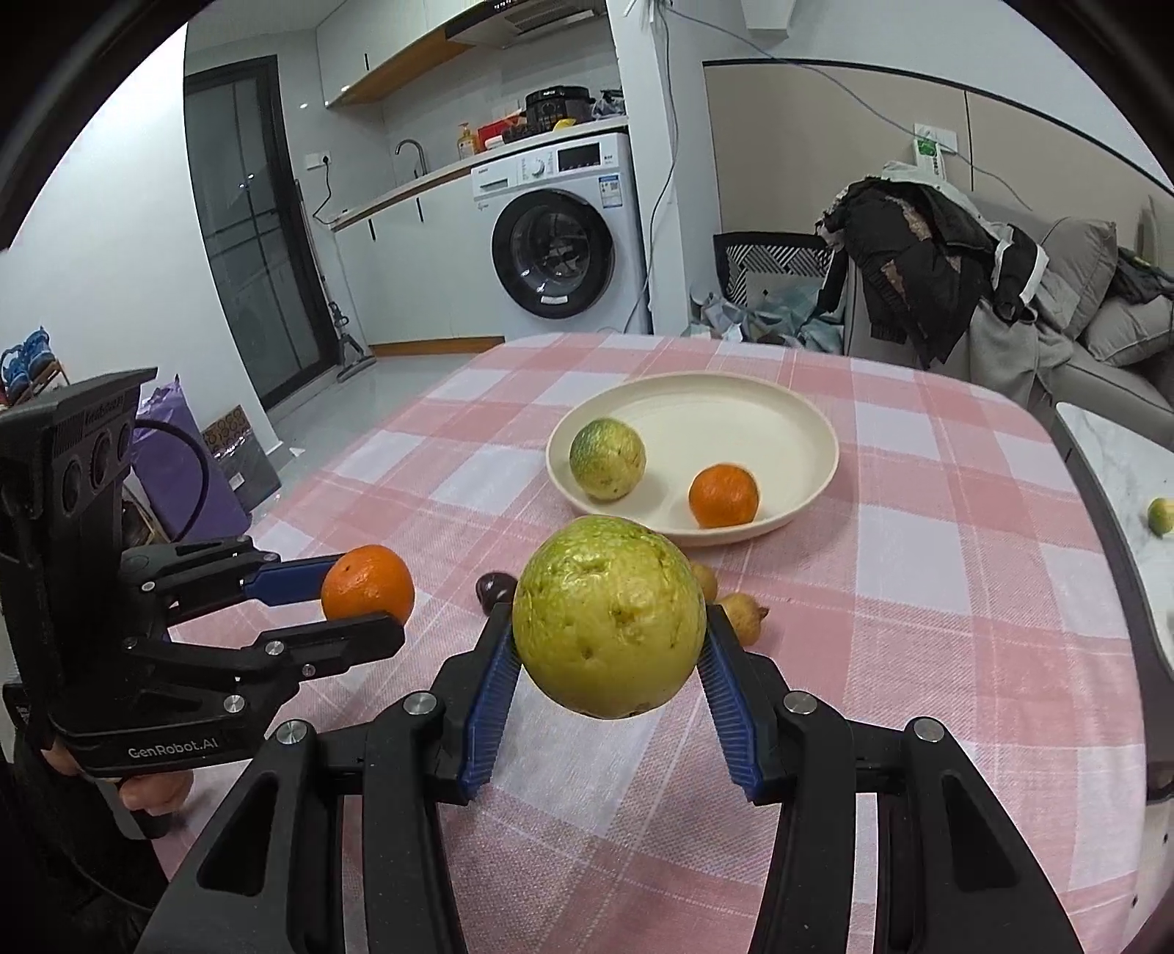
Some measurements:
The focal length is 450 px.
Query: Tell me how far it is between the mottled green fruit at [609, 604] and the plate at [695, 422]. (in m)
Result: Going straight from the mottled green fruit at [609, 604] to the plate at [695, 422] covers 0.266 m.
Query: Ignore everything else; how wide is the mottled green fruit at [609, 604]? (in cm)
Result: The mottled green fruit at [609, 604] is roughly 4.4 cm across.
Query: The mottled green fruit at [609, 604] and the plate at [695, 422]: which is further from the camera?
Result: For the mottled green fruit at [609, 604] versus the plate at [695, 422], the deeper object is the plate.
